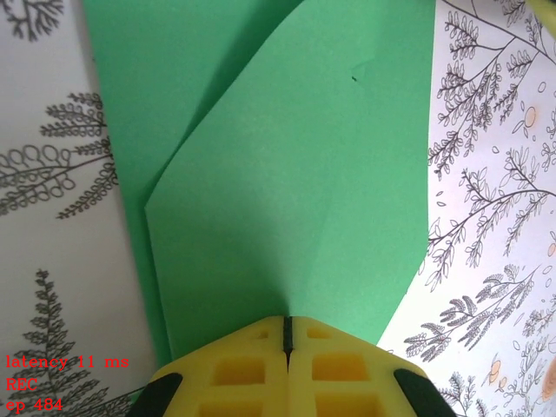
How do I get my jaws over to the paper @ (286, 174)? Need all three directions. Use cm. left by 0.0 cm, up by 4.3 cm and forward by 1.0 cm
